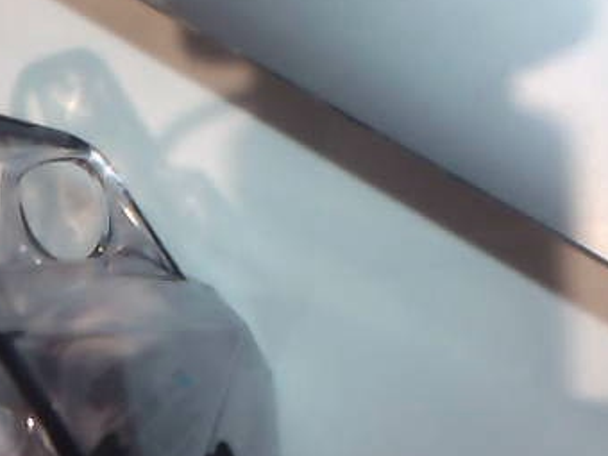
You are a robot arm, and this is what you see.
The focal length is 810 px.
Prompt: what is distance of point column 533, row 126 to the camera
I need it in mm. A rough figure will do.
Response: 159 mm

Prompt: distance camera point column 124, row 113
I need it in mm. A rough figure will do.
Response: 193 mm

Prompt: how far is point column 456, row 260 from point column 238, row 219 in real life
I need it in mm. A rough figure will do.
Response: 50 mm

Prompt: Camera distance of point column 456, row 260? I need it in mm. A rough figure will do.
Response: 182 mm

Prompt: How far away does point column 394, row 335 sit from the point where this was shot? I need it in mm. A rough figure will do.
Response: 186 mm

